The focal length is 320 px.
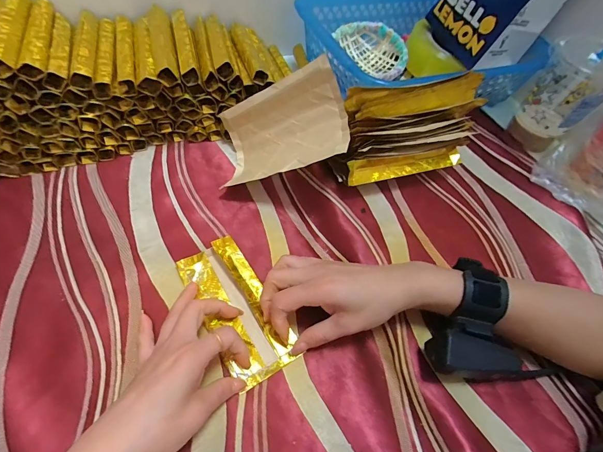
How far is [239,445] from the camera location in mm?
240

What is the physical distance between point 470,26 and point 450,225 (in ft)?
0.94

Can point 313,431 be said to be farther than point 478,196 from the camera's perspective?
No

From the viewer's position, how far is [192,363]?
8.72 inches

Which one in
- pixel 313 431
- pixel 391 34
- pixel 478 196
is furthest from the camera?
pixel 391 34

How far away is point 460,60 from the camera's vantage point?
474mm

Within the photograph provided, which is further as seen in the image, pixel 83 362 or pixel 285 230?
pixel 285 230

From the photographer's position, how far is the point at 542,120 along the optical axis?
1.398 feet

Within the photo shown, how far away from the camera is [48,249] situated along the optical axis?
0.32 meters

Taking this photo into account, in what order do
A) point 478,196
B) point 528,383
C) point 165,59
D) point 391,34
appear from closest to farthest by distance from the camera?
point 528,383 < point 165,59 < point 478,196 < point 391,34

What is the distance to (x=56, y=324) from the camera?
0.28 metres

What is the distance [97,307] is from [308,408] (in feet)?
0.71

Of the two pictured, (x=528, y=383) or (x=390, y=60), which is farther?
(x=390, y=60)

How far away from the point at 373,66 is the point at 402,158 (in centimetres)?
22.6

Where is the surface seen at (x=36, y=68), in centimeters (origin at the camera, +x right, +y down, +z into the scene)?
(-25.2, -14.9, 30.2)

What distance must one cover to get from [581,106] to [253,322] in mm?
464

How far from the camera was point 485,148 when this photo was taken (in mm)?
464

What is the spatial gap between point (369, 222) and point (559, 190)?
243 mm

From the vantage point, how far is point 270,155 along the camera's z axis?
0.39 meters

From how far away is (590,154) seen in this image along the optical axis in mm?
383

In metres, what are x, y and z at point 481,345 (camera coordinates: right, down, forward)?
(0.148, 0.100, 0.261)

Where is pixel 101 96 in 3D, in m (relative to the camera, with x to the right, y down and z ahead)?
(-0.216, -0.138, 0.342)

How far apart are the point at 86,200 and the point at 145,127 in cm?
11.0
